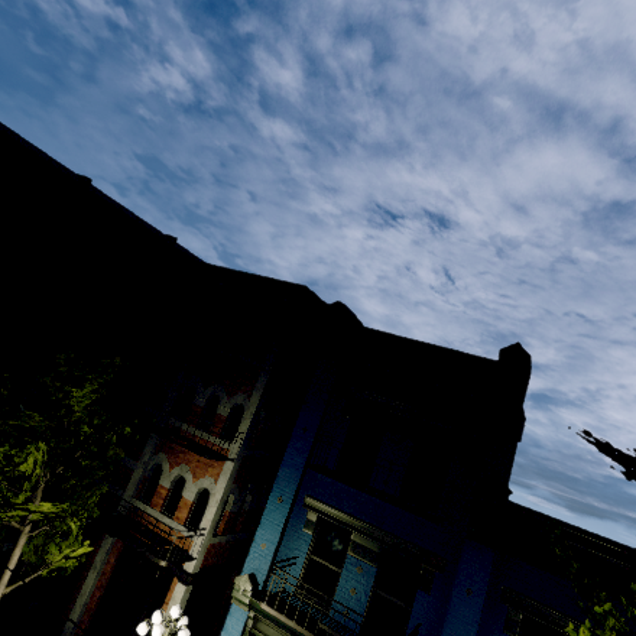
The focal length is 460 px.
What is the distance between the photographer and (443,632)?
1033 cm

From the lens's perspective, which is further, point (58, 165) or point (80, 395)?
point (58, 165)

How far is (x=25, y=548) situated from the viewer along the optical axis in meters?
12.2

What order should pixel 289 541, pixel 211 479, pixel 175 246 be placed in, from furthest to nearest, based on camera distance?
pixel 175 246 > pixel 211 479 > pixel 289 541

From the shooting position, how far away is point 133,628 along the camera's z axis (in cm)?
1392

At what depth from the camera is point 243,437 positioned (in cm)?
1404

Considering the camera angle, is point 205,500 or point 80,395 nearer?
point 80,395

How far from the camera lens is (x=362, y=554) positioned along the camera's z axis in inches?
459

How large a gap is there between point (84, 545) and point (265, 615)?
15.3ft

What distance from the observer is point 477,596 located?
33.6ft

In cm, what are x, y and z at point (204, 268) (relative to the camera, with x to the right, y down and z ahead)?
(-408, -193, 1702)

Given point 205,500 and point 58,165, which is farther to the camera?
point 58,165

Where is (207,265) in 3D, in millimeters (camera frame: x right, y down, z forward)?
(-3856, -1975, 16483)

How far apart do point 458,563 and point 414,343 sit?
5089 mm

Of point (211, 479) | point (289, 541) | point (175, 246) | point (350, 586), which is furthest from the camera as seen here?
point (175, 246)

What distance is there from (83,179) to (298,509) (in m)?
14.5

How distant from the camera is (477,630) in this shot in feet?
33.3

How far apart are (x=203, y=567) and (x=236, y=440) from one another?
369 cm

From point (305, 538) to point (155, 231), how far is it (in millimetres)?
15283

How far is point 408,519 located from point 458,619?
2147mm

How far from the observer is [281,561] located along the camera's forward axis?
455 inches

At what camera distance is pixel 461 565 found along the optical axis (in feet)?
34.5

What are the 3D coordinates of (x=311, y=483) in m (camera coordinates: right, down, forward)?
(-0.13, 4.30, 12.79)
